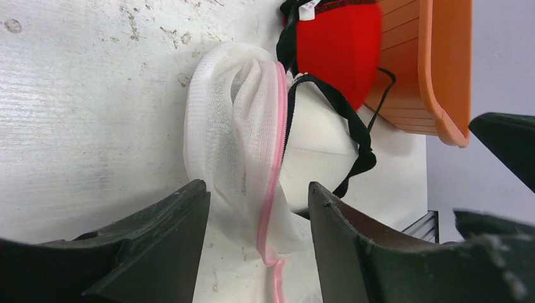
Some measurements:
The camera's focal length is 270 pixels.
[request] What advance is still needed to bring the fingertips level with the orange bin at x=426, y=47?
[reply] approximately 200 millimeters
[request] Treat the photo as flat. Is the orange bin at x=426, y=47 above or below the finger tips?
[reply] above
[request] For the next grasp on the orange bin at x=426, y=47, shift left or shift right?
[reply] right
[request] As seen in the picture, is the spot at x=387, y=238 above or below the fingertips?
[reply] below
